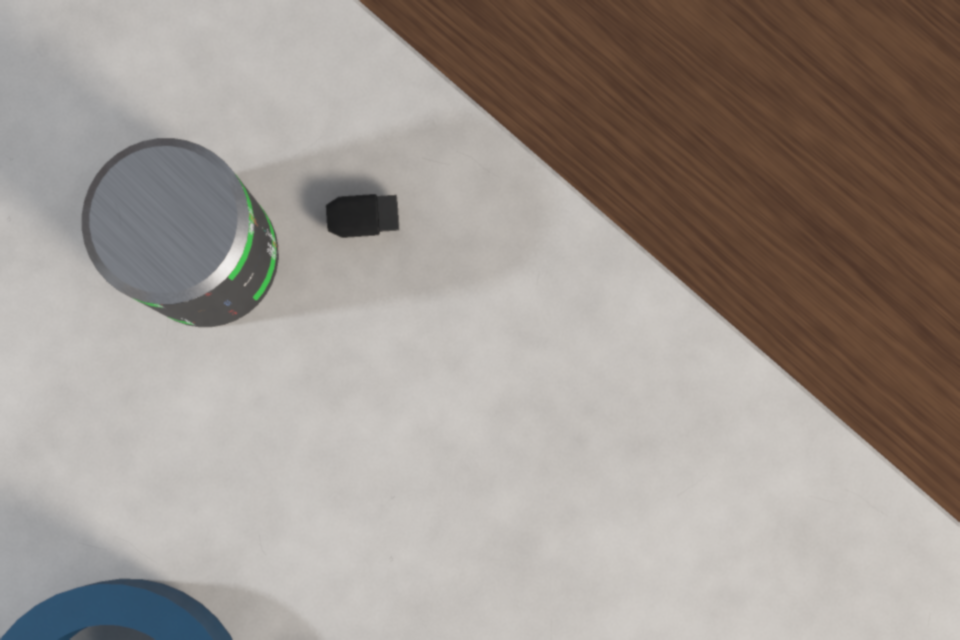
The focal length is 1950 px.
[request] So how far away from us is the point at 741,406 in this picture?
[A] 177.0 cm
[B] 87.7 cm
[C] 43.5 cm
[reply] B
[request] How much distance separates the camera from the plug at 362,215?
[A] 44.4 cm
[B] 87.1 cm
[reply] B
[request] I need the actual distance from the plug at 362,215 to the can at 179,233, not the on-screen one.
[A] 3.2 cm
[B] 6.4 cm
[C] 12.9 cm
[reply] C
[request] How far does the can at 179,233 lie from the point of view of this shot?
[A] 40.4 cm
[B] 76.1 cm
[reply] B
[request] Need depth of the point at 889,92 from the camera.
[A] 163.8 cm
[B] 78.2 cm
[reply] A
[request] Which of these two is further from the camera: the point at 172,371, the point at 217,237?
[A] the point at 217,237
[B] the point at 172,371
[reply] B
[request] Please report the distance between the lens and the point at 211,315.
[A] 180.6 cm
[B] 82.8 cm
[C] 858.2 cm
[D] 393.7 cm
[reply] B
